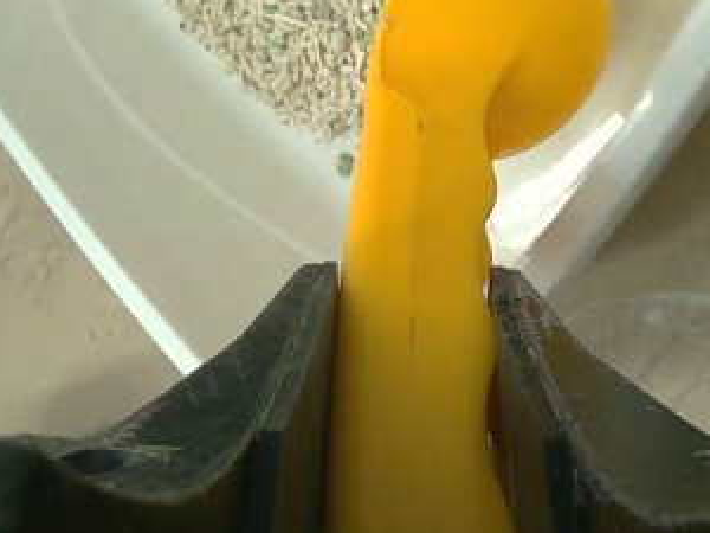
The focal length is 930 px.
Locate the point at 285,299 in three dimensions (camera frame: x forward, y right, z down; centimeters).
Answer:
(12.9, -0.9, 0.4)

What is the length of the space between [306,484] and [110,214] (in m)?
0.178

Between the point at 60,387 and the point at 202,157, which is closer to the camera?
the point at 202,157

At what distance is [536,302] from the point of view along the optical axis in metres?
0.125

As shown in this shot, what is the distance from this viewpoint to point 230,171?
29.9 centimetres

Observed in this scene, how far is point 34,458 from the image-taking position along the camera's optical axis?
0.041m

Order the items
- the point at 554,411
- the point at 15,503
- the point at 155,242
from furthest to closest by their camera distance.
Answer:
the point at 155,242, the point at 554,411, the point at 15,503

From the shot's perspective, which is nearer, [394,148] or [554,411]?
[554,411]

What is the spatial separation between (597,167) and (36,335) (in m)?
0.370

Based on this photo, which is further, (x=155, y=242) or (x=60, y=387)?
(x=60, y=387)

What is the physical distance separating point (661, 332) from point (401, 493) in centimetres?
14.3

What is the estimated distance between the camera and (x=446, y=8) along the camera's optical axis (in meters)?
0.162

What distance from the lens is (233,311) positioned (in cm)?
25.1

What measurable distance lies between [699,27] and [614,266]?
112 millimetres

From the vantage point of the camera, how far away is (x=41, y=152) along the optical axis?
27.9 centimetres

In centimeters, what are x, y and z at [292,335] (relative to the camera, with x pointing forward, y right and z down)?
(11.4, -0.7, 0.8)

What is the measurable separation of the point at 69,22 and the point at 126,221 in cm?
10.6

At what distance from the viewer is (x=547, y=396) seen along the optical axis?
93mm

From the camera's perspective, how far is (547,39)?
0.555ft

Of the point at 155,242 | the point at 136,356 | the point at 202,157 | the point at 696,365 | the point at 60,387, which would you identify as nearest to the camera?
the point at 696,365

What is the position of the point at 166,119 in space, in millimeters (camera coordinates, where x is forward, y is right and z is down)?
(309, -62, -49)

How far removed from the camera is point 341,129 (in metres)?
0.295

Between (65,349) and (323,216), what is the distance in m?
0.204
